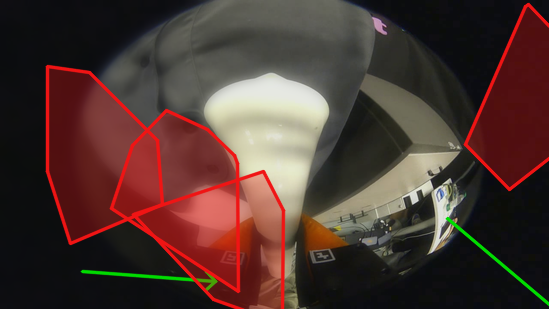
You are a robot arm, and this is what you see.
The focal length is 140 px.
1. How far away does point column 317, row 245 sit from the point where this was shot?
8.1 cm
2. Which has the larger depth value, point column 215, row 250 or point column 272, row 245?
Point column 272, row 245
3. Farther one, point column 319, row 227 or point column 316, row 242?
Point column 319, row 227
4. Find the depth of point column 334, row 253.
6.0 cm
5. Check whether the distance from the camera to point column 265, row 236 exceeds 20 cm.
No
